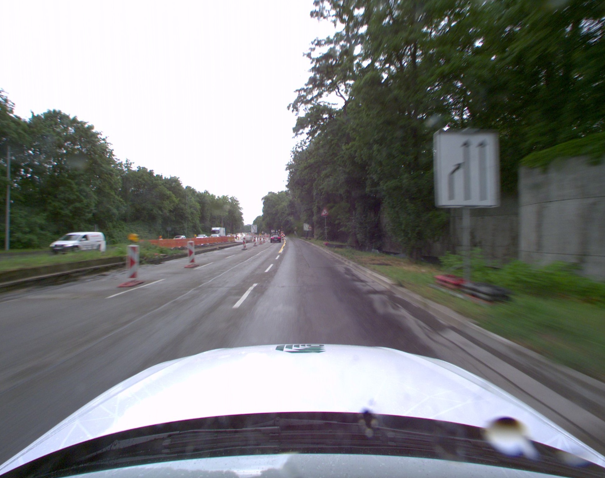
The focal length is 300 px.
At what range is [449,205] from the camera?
6.23 m

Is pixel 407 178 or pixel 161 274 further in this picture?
pixel 407 178

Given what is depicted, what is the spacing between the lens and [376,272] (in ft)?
33.1

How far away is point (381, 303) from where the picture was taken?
21.6 ft

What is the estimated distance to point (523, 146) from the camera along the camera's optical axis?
10495 millimetres

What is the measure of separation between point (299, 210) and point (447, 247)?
60.9m

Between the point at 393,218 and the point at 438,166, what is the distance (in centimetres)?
860

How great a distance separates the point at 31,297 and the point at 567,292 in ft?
41.1

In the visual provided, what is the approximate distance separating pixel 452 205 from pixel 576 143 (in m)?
5.02

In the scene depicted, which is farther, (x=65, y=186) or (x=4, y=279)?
(x=65, y=186)

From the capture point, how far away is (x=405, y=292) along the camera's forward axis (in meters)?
7.15

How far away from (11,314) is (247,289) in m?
4.96

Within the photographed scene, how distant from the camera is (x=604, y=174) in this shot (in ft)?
25.3

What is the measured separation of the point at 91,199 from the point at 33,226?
6375 mm

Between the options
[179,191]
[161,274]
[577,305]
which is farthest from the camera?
[179,191]

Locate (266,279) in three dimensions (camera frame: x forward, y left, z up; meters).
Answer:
(9.96, 1.24, -1.35)

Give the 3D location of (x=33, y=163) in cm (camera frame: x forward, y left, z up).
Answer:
(3183, 2971, 826)

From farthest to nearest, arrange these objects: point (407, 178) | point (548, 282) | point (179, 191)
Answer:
point (179, 191) → point (407, 178) → point (548, 282)

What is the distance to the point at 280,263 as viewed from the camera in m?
15.0

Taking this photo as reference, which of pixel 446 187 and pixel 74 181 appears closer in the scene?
pixel 446 187

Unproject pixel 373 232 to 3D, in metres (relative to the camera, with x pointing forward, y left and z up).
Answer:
(23.95, -5.65, 0.50)

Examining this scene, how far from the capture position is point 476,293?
582 centimetres

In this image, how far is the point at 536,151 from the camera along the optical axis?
36.7 ft
